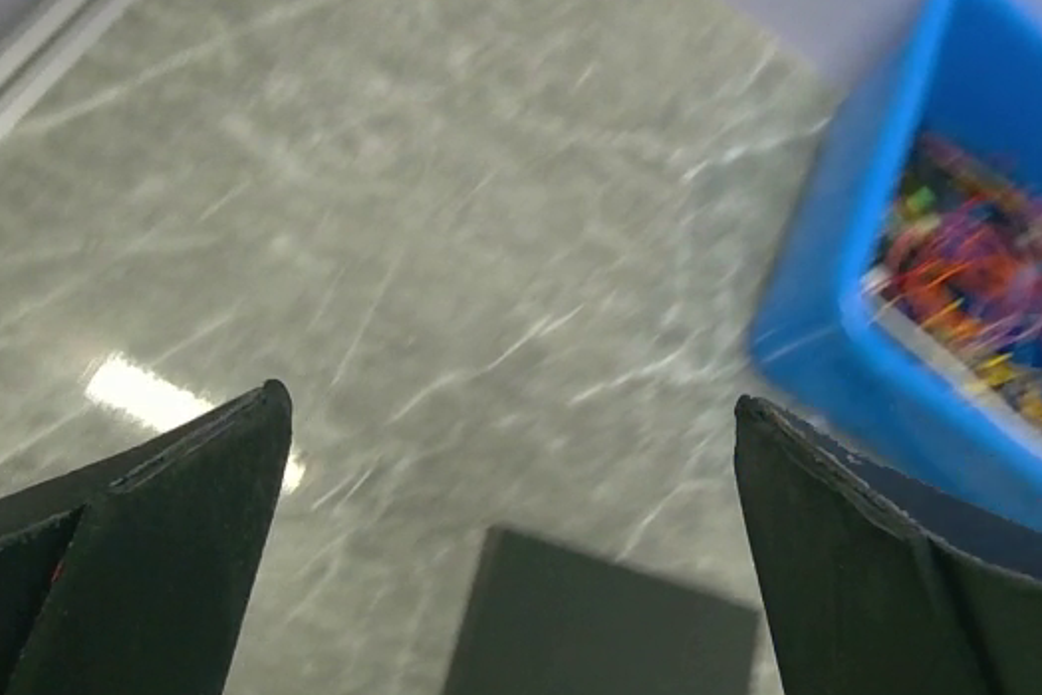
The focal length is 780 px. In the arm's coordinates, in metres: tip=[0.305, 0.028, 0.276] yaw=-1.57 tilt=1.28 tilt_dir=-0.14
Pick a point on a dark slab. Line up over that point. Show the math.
Dark slab: at (604, 672)
Where the gripper would land: (301, 526)
Offset right in the image ≈ 0.148 m
Offset up in the image ≈ -0.063 m
Image right, in the arm's axes = (cos(yaw), sin(yaw)) = (cos(-1.57), sin(-1.57)) = (0.001, -1.000)
Image up, in the arm's axes = (-sin(yaw), cos(yaw)) = (1.000, 0.001)
Move = offset right × image right + offset up × image up = 0.148 × (0.001, -1.000) + (-0.063) × (1.000, 0.001) = (-0.063, -0.148) m
New position = tip + move = (0.305, 0.028) + (-0.063, -0.148) = (0.242, -0.120) m
Length of the move = √((-0.063)² + (-0.148)²) = 0.161 m
Already lined up (within 0.02 m)? 0.161 ≥ 0.02, so no
